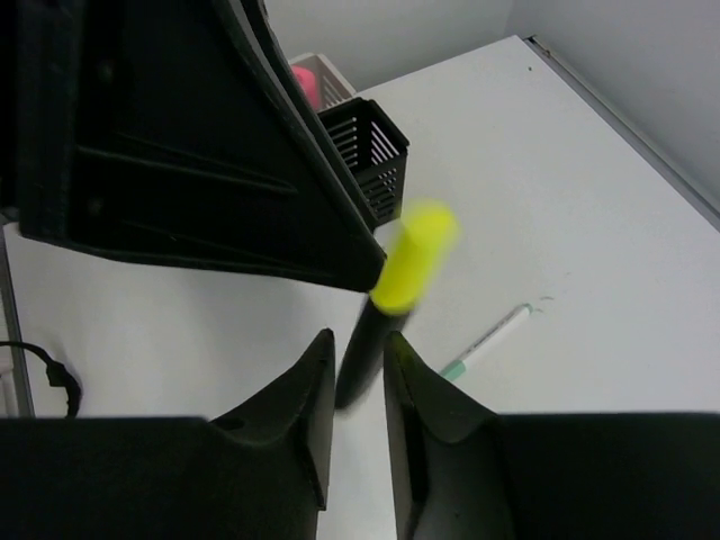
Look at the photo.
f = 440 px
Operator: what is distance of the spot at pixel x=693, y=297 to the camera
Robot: 44.1 cm.
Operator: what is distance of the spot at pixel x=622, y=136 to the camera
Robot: 55.1 cm.
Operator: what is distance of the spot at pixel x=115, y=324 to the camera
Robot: 43.0 cm.
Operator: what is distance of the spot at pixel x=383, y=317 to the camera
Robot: 14.4 cm.
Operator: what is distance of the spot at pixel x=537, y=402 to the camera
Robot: 39.6 cm.
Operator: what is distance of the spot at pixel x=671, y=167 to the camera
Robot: 53.4 cm.
